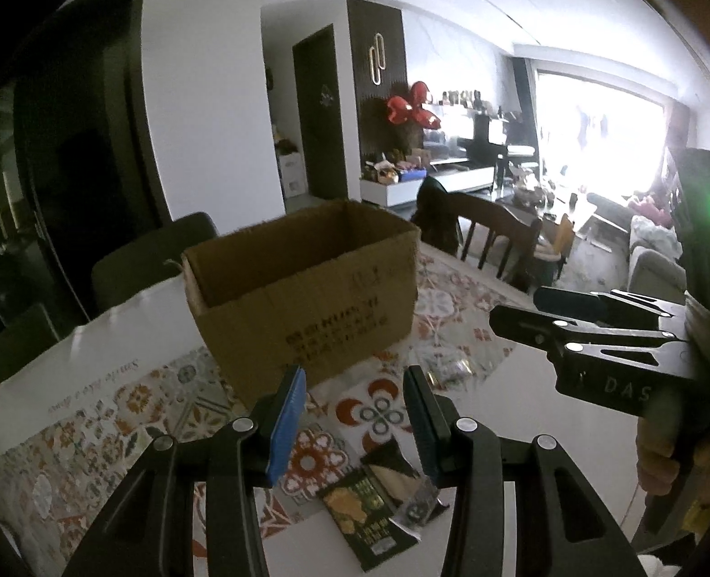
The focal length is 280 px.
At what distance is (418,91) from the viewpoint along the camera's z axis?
2.29 meters

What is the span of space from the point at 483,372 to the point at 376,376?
0.13m

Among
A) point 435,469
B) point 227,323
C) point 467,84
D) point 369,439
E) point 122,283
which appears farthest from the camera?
point 467,84

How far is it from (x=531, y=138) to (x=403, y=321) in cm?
484.4

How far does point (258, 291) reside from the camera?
8.17 inches

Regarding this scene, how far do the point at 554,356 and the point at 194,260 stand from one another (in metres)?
0.35

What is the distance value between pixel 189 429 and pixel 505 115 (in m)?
4.90

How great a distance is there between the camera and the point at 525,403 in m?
0.26

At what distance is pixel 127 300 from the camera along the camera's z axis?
49.7cm

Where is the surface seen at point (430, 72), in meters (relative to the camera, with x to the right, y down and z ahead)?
(0.835, -2.428, 2.340)

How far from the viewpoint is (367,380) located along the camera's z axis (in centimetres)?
31.1

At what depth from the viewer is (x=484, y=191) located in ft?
10.74

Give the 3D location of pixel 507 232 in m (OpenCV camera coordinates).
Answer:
(0.357, -0.135, 0.577)

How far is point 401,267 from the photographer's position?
0.29 meters

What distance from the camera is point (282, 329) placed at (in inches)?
9.37

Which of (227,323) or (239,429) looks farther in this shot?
(227,323)

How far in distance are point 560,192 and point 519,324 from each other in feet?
10.05

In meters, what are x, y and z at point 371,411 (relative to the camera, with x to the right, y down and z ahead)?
(0.018, 0.131, 0.277)

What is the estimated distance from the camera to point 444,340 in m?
0.35

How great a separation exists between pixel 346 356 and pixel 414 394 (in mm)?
221

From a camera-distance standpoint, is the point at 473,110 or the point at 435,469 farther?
the point at 473,110

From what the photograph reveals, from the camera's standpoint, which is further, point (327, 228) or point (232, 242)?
point (327, 228)

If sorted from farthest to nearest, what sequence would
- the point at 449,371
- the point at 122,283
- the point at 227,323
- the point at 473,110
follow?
the point at 473,110 > the point at 122,283 > the point at 449,371 > the point at 227,323
